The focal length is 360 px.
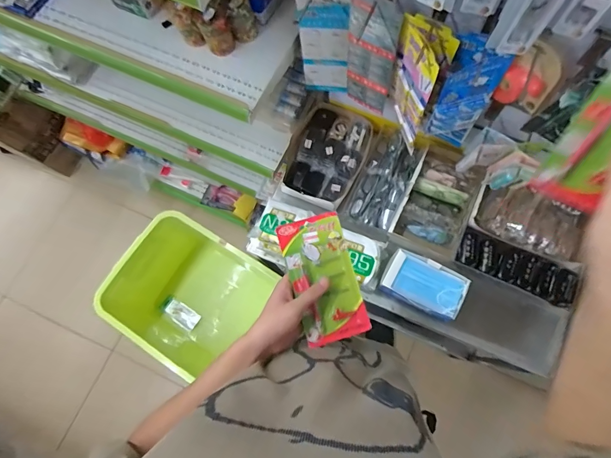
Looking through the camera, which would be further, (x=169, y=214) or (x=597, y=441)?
(x=169, y=214)

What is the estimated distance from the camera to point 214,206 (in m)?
1.68

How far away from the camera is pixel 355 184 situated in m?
0.95

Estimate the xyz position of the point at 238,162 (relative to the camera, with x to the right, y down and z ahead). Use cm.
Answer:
(-19.5, -19.7, 108.9)

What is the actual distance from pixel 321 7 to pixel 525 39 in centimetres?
38.1

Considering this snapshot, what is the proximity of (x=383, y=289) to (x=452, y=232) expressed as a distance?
0.24 meters

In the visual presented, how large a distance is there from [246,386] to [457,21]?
0.67 m

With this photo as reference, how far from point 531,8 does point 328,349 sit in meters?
0.51

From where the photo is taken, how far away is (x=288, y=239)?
1.828 ft

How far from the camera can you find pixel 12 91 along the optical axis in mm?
1580

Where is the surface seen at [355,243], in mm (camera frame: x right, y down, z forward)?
(125, 35, 886)

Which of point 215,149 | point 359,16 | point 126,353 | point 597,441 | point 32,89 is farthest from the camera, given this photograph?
point 126,353

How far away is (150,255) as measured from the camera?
1.23 meters

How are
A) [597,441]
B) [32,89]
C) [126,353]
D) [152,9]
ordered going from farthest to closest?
[126,353] > [32,89] > [152,9] > [597,441]

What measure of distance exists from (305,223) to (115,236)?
1.67 meters

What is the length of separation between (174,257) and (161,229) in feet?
0.56

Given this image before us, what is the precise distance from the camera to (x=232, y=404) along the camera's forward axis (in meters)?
0.39

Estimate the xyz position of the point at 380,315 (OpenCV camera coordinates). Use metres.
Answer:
(0.309, 0.355, 1.455)

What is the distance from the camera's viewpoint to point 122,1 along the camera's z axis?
2.742 ft

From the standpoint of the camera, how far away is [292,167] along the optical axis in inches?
39.62

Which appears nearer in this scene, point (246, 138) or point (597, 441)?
point (597, 441)

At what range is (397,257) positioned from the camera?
85.5 cm

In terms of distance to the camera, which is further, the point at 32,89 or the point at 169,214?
the point at 32,89
